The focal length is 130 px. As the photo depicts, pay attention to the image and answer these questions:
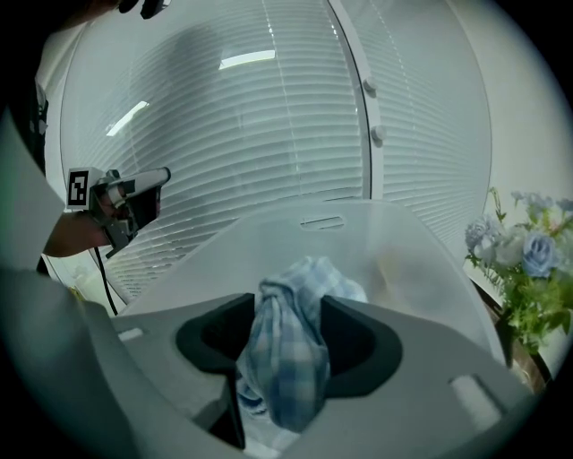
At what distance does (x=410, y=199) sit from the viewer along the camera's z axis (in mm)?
353
